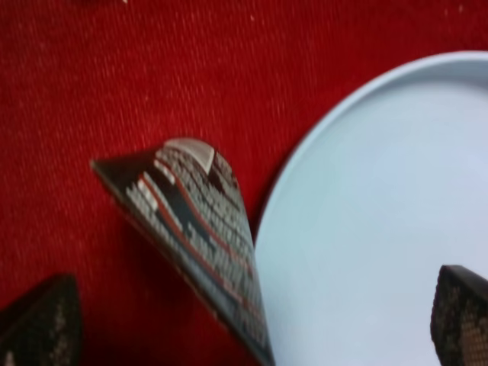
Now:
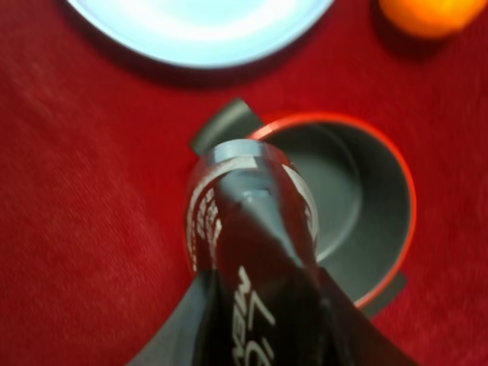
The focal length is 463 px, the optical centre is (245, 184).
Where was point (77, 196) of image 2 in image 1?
out of view
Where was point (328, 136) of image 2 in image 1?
out of view
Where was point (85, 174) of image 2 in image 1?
out of view
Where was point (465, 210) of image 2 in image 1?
out of view
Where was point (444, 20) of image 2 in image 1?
out of view
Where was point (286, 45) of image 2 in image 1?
out of view
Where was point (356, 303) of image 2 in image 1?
out of view
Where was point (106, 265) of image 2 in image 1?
out of view
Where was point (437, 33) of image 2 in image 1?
out of view
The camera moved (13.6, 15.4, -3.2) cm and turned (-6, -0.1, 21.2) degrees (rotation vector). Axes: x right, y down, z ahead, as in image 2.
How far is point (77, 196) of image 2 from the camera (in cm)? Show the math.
Same point in image 1: out of view, so can't triangulate
Depth ≈ 32.9 cm
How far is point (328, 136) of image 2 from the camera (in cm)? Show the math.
Same point in image 1: out of view, so can't triangulate
Depth ≈ 35.7 cm
